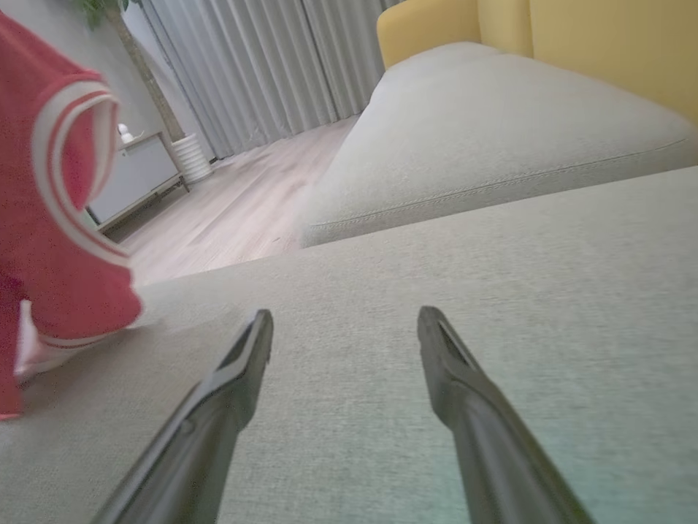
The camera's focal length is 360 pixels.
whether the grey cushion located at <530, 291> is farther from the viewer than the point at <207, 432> yes
